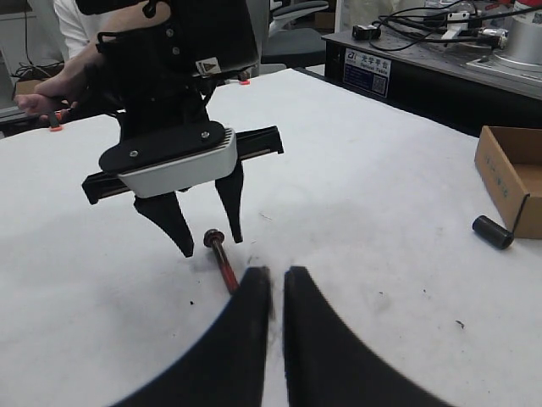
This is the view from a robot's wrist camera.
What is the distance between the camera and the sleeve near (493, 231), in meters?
Approx. 0.390 m
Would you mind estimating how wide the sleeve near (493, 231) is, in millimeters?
Approx. 21 mm
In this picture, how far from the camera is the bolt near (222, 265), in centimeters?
Approx. 37.4 cm
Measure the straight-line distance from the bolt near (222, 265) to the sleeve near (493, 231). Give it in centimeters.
Approx. 25.4 cm
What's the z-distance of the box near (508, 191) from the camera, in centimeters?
Approx. 41.3 cm
